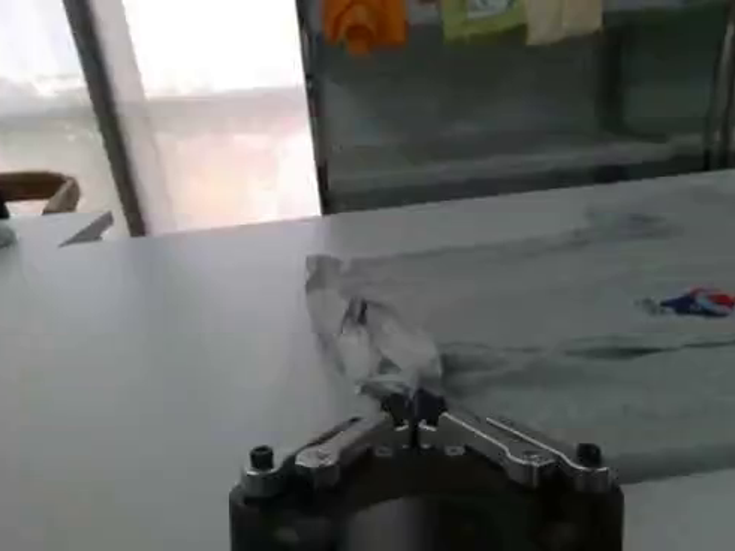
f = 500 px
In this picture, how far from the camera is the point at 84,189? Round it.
181 centimetres
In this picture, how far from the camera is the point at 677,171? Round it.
130 centimetres
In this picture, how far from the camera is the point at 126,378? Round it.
35 centimetres
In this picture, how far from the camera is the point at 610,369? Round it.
28 centimetres
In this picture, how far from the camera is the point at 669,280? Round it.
39 centimetres
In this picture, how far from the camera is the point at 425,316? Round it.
37 centimetres
